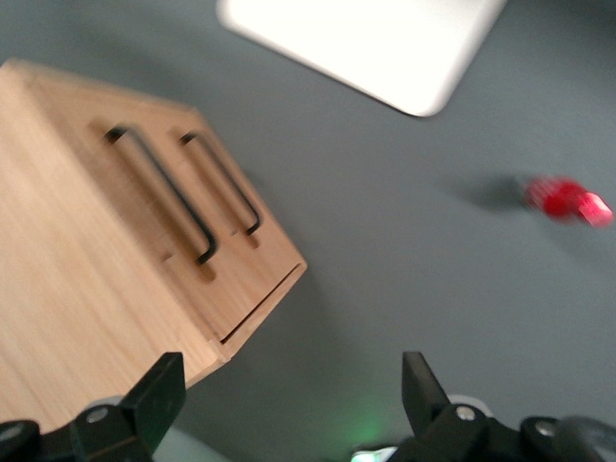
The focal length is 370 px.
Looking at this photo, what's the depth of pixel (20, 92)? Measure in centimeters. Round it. 31
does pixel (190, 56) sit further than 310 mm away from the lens yes
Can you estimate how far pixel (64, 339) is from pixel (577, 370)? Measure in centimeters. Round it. 72
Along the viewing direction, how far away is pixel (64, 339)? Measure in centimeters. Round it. 36
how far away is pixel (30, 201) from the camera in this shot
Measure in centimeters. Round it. 33
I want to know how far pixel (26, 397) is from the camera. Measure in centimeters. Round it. 38
